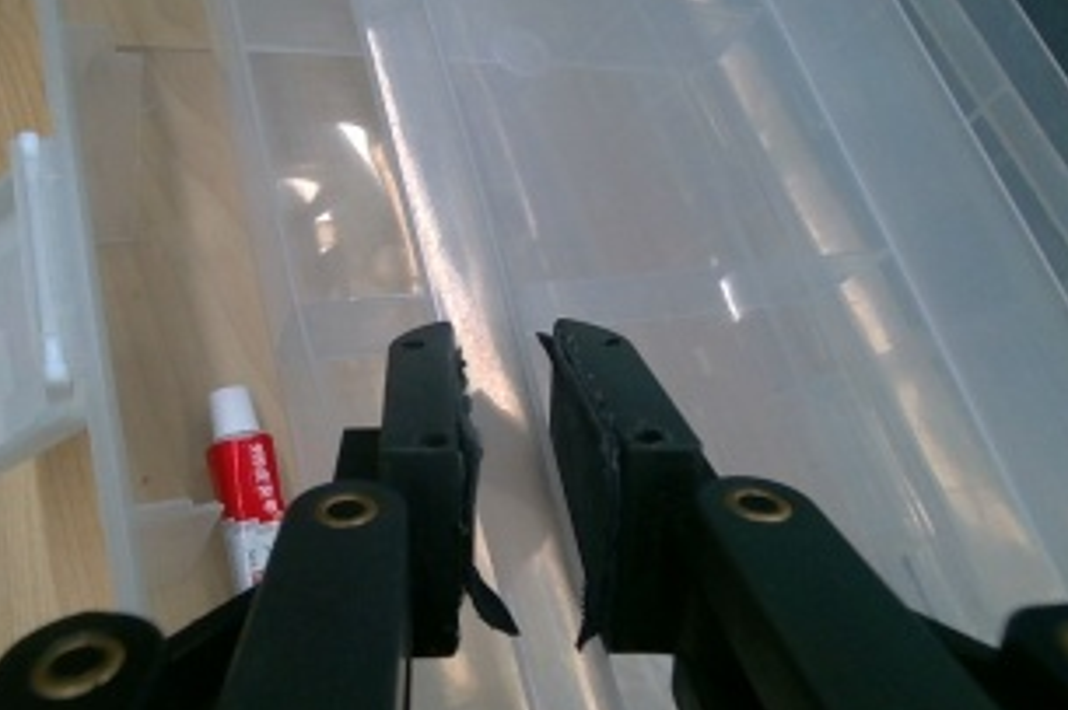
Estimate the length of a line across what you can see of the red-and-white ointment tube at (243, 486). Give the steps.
Physical size ≈ 1.9 cm
Endpoints: (217, 492), (279, 478)
Size in the image = √((279 − 217)² + (492 − 478)²) = 64 px
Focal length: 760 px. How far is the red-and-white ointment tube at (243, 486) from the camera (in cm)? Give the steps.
Distance = focal length × physical size / size in the image = 760 × 1.9 / 64 = 22.6 cm
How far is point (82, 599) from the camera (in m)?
0.22
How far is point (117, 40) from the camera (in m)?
0.31
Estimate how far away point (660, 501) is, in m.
0.08
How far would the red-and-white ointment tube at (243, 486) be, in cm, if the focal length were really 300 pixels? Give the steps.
Distance = focal length × physical size / size in the image = 300 × 1.9 / 64 = 8.9 cm
